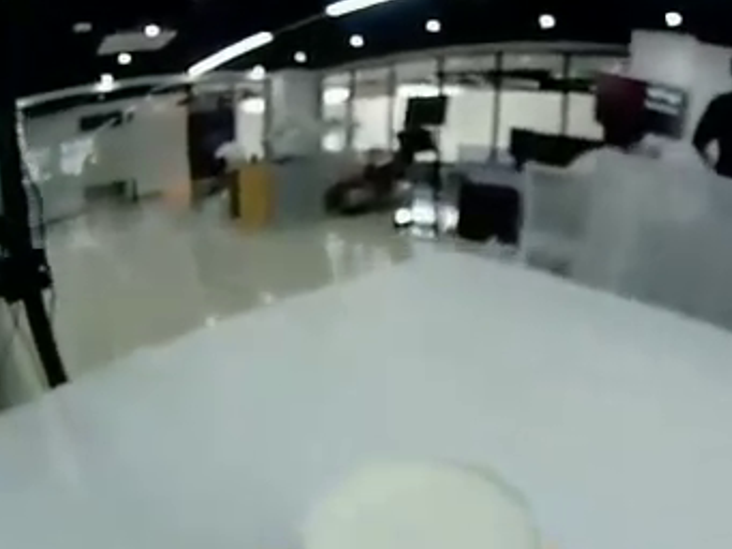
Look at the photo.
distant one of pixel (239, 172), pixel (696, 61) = Pixel (239, 172)
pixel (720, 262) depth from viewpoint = 0.6 m
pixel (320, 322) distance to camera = 0.6 m
